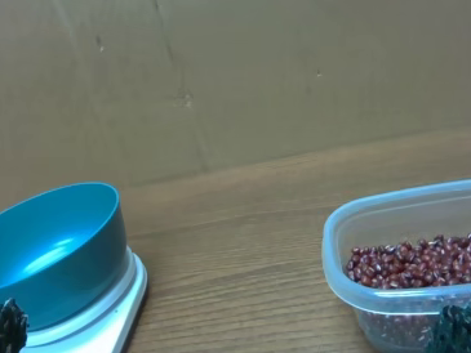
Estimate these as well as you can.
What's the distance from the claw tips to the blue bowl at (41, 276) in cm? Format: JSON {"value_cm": 26.6}
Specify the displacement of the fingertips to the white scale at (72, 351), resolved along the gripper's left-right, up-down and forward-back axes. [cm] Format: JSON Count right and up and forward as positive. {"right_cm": -13.1, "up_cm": -20.4, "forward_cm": 17.8}
